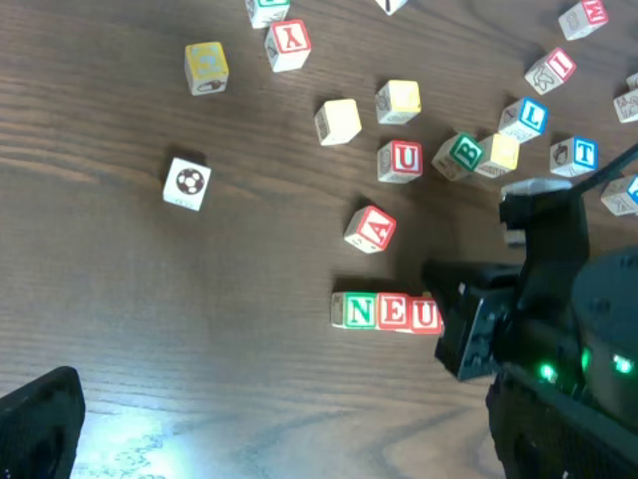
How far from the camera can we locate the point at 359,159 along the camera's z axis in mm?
417

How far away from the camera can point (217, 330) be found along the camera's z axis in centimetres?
35.1

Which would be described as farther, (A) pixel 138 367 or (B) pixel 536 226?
(A) pixel 138 367

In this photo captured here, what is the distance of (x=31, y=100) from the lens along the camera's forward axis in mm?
329

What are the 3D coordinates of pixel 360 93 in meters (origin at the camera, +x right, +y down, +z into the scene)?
(0.040, -0.143, 0.428)

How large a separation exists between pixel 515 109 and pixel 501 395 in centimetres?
43.4

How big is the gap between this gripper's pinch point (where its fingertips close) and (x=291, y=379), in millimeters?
284

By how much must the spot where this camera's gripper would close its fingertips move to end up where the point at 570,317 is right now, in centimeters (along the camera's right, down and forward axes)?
(15.9, 1.3, 17.5)

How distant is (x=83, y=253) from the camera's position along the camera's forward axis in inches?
12.81

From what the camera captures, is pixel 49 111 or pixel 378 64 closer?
pixel 49 111

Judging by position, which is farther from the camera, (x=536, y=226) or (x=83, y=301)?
(x=83, y=301)

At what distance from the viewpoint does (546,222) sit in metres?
0.27

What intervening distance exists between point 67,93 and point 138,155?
0.08 meters

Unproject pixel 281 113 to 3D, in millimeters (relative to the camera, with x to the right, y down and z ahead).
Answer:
(-36, -116, 398)

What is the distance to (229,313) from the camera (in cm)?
35.6

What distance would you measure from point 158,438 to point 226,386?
0.210 feet

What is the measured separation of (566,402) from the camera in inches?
3.08

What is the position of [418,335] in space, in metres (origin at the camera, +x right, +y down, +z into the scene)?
(0.090, 0.089, 0.409)

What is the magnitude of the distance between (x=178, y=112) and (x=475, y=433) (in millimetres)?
398

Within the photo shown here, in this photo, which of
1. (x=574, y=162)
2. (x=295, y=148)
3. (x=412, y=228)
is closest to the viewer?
(x=295, y=148)

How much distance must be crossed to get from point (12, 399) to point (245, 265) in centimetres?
29.3

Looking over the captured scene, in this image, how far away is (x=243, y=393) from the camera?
0.35 meters

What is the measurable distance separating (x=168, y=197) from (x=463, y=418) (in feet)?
1.09

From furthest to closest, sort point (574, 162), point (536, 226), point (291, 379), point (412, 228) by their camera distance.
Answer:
point (574, 162), point (412, 228), point (291, 379), point (536, 226)

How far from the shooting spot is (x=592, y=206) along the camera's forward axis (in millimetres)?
502

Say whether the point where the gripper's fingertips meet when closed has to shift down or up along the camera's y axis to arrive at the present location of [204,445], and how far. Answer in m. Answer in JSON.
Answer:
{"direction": "down", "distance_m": 0.129}

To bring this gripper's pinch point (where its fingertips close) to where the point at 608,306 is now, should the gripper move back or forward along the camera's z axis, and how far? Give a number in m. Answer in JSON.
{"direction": "forward", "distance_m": 0.096}
